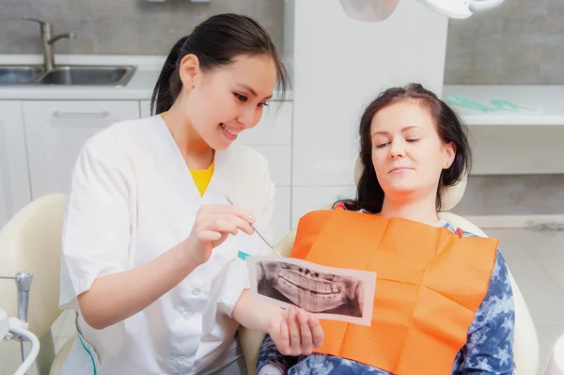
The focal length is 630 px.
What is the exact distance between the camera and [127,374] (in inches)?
53.8

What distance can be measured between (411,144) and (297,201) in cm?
157

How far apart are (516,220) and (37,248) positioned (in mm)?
3007

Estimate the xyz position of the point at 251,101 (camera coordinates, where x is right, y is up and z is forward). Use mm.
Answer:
(-65, 181, 1331)

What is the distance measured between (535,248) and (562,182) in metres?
0.54

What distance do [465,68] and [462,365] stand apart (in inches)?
95.9

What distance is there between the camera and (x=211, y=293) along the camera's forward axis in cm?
140

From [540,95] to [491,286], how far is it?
7.30 feet

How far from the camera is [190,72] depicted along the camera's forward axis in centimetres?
136

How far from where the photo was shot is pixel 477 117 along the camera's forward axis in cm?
284

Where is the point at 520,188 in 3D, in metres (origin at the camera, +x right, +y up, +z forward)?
(1.40, -0.01, 3.70)

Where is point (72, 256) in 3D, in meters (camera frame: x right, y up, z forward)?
(-0.40, -0.13, 1.22)

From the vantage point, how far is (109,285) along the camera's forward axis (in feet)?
3.92

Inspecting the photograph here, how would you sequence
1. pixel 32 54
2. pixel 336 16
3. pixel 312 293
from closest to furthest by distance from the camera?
pixel 312 293 < pixel 336 16 < pixel 32 54

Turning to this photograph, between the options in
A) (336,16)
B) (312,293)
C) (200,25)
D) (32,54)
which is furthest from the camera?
(32,54)

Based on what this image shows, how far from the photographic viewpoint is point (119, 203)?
1292mm

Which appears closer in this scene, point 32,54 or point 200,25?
point 200,25

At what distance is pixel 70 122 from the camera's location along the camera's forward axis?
9.25 ft

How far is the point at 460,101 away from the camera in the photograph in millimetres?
3084

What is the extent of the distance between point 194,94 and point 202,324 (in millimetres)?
507

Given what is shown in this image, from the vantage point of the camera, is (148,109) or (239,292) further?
(148,109)

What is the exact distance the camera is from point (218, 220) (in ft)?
3.58

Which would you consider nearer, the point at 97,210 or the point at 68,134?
the point at 97,210
